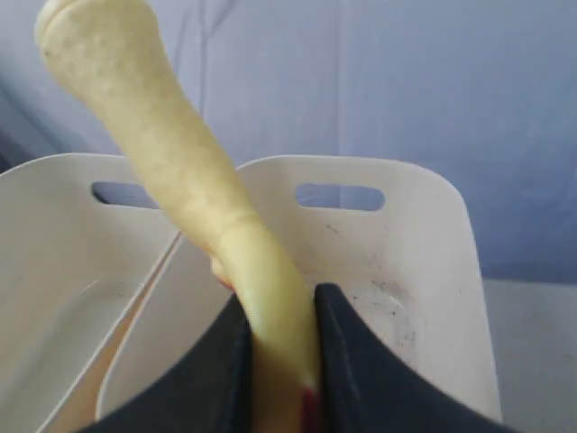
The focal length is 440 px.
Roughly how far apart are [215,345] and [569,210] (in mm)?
511

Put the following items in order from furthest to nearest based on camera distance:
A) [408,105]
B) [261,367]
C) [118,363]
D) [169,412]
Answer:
[408,105] > [118,363] > [261,367] > [169,412]

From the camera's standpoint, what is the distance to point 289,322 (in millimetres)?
94

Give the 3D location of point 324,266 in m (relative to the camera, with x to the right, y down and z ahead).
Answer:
(0.034, 0.062, 0.405)

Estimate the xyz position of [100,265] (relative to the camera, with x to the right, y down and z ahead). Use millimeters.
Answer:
(-182, 66, 436)

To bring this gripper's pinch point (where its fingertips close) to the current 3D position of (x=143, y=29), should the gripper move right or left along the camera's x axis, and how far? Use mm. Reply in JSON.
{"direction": "left", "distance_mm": 40}

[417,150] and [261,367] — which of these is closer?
[261,367]

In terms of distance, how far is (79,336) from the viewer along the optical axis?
1.303 feet

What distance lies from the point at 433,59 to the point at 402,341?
25.6cm

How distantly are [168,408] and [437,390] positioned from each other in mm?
41

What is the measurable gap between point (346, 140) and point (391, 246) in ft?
0.555

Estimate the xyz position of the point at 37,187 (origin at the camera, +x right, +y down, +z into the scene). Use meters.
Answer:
(-0.210, -0.009, 0.377)

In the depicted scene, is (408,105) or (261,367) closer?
(261,367)

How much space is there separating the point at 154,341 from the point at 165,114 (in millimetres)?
163

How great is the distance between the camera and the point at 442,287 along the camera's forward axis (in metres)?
0.300

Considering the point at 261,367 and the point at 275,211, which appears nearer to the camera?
the point at 261,367

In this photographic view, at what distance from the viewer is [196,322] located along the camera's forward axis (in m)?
0.286

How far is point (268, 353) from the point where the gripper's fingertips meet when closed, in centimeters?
2.8

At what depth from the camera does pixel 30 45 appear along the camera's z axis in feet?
1.905

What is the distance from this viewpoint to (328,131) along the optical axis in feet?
1.631

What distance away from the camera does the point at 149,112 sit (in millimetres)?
117

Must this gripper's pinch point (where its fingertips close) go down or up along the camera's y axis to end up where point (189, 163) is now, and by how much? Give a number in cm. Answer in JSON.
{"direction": "up", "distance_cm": 4.1}

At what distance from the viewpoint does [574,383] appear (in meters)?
0.331

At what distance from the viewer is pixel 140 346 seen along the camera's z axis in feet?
0.749

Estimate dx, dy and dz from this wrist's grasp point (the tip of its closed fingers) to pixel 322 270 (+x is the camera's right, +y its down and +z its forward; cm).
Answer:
(3.3, 3.4, 28.7)

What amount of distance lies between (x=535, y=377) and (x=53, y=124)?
0.665 metres

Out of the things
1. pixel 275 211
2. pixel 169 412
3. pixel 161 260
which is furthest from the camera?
pixel 275 211
